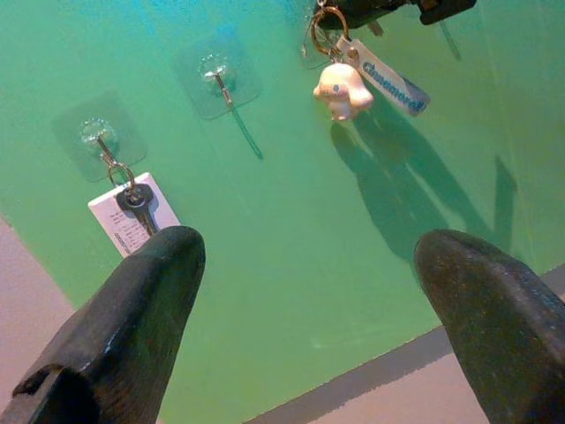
Q: 0.064 m wide hole, the white plush charm seen at (340, 88) pass or not
Options: No | Yes
A: Yes
Q: Farther one, the pale tag seen at (124, 230) or the green board seen at (311, 224)?
Options: the pale tag | the green board
A: the green board
Q: The blue-lettered tag seen at (383, 79) to the white plush charm seen at (340, 88), how far?
Options: 0.124 m | 0.067 m | 0.037 m | 0.228 m
A: 0.037 m
